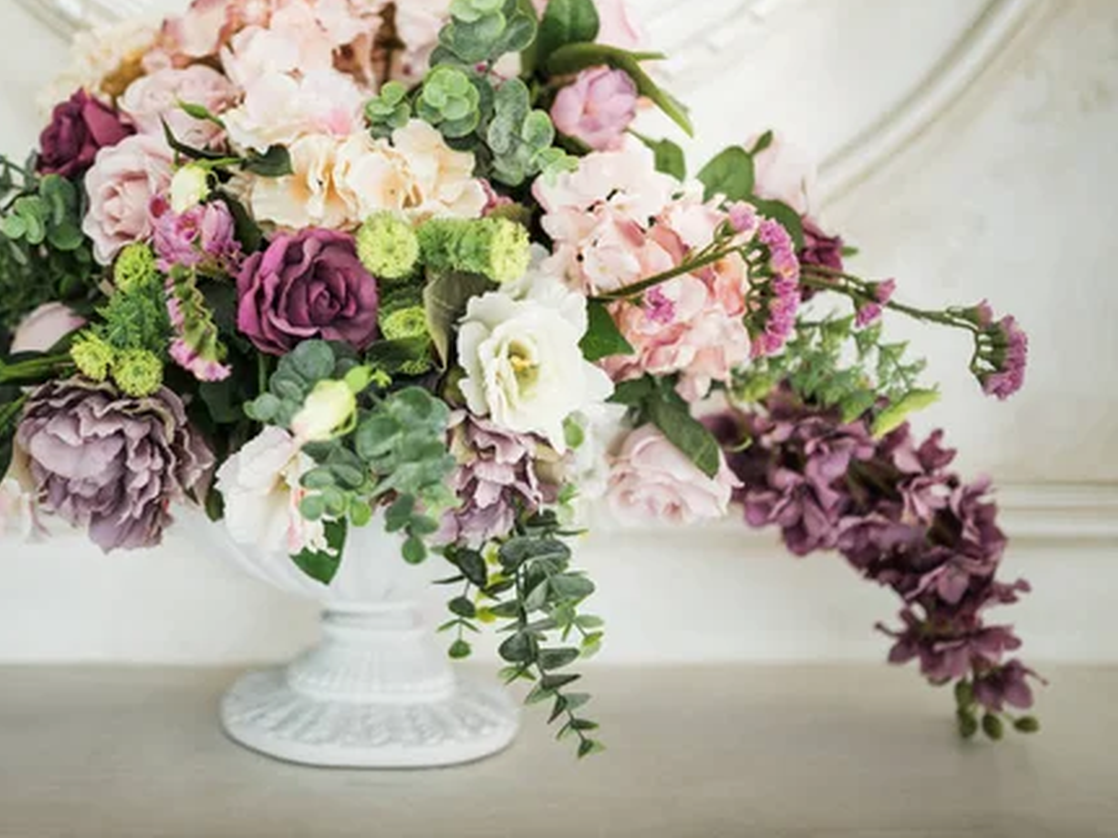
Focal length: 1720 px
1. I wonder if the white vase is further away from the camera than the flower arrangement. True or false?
True
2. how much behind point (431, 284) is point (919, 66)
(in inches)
15.3
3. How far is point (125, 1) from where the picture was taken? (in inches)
45.5
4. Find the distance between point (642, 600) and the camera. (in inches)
46.1
